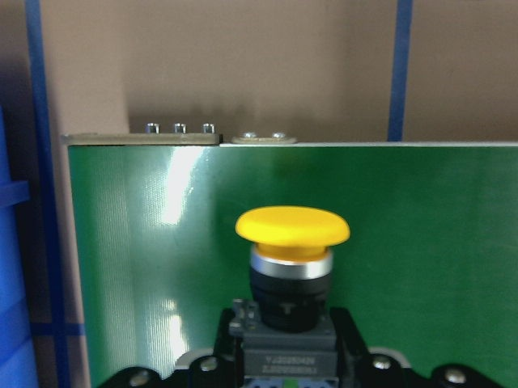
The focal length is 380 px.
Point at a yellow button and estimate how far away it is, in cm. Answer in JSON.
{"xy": [297, 234], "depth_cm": 13.7}
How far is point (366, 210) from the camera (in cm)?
19.6
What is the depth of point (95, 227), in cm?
19.7
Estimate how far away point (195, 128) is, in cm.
25.4
